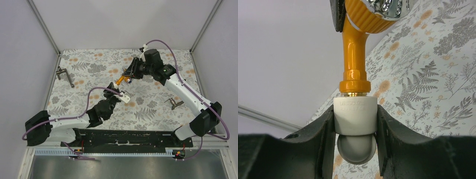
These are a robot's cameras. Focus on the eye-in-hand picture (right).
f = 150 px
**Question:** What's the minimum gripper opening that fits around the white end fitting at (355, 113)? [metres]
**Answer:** I'd estimate 0.033 m.

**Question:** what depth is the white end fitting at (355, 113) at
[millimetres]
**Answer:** Roughly 112 mm.

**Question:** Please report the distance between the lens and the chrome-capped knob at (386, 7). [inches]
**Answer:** The depth is 3.3 in.

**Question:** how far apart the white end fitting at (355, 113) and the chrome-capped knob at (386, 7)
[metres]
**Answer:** I'd say 0.075 m.

